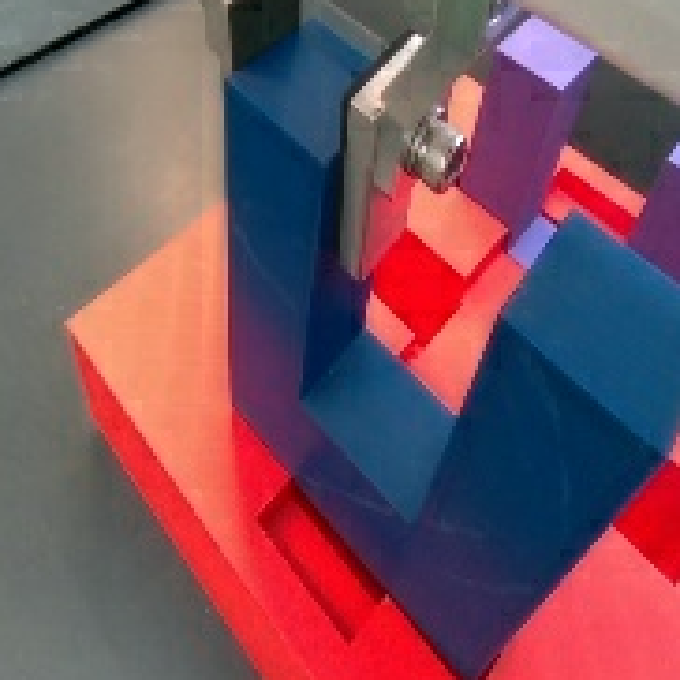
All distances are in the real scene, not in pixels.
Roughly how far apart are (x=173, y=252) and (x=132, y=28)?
24.0cm

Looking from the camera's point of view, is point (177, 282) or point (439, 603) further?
point (177, 282)

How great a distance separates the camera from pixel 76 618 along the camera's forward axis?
0.708ft

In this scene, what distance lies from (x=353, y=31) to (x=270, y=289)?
32.9cm

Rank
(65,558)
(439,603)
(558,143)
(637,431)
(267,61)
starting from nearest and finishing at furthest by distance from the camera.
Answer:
(637,431) → (267,61) → (439,603) → (65,558) → (558,143)

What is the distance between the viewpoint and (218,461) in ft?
0.640

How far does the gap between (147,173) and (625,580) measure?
282 millimetres

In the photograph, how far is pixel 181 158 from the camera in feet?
1.140

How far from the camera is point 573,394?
10.5 centimetres

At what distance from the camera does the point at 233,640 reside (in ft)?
0.723

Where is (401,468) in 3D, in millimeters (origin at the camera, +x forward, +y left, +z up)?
(168, -17, -27)

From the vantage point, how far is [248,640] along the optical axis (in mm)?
207

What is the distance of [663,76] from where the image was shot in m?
0.067

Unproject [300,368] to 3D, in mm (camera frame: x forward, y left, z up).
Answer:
(165, 11, -6)

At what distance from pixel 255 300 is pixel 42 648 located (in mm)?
136

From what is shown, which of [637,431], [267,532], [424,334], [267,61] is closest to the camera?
[637,431]

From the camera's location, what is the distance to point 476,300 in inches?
10.15

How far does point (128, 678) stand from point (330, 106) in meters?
0.172

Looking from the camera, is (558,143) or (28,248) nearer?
(558,143)

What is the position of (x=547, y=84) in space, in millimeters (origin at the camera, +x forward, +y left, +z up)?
(228, -79, 74)

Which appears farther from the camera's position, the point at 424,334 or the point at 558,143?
the point at 424,334

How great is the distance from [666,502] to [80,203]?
0.302 metres

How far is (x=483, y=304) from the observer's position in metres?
0.258
